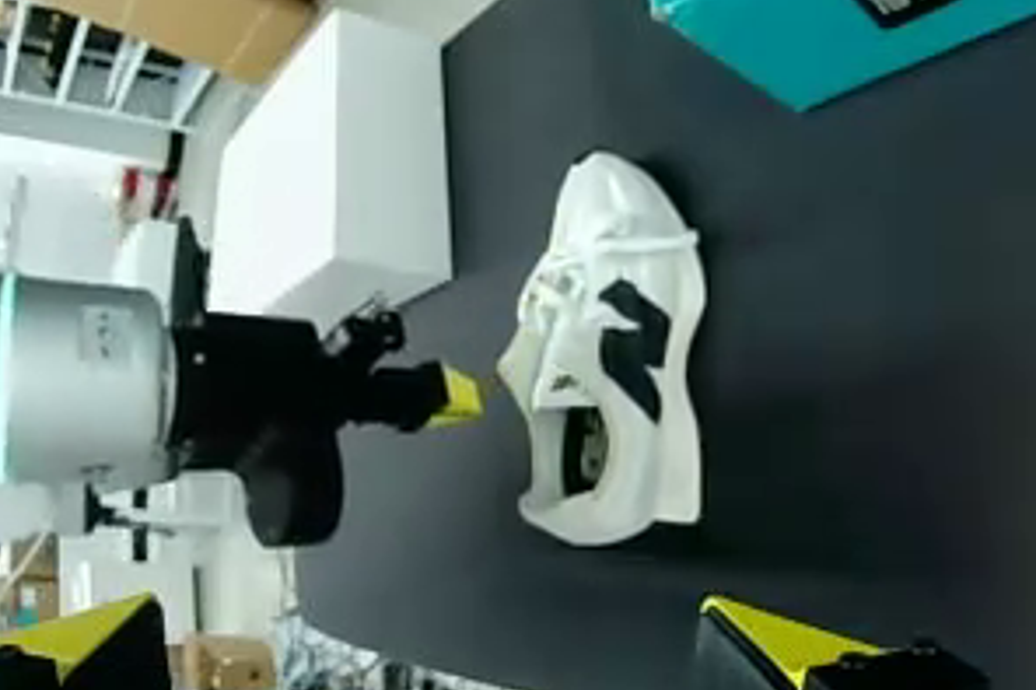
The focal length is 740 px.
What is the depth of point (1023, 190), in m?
0.313
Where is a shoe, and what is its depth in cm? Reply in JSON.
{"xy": [589, 366], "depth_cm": 47.2}
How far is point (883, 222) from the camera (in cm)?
39.2
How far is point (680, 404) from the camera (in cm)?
49.5
